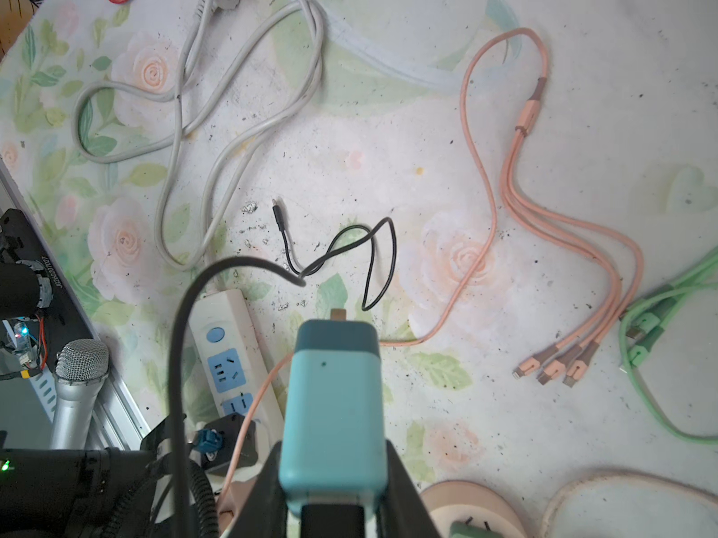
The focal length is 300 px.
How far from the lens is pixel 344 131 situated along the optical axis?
29.0 cm

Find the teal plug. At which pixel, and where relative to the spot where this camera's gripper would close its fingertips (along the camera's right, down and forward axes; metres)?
[332,400], offset (0.002, -0.022, -0.013)

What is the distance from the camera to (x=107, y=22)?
13.15 inches

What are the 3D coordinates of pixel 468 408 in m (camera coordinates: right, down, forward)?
(0.095, 0.116, 0.269)

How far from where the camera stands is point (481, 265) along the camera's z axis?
270 mm

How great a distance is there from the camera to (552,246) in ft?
0.860

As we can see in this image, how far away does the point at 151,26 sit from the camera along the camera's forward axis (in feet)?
1.065

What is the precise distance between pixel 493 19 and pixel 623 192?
0.168 metres

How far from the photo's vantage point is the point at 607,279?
25.6cm

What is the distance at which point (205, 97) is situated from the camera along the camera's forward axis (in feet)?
1.028

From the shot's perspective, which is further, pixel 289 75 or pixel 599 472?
pixel 289 75

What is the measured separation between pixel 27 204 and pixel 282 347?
0.383 meters

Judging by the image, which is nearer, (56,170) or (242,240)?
(242,240)

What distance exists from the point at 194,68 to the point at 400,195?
256 mm

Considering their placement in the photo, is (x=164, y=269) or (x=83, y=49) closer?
(x=164, y=269)

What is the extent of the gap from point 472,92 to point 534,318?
186 millimetres

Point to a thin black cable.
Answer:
(394, 253)

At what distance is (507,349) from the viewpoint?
0.265m

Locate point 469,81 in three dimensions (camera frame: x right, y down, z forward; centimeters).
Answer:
(9.2, -14.8, 27.4)

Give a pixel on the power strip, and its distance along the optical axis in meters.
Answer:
(227,335), 0.275 meters
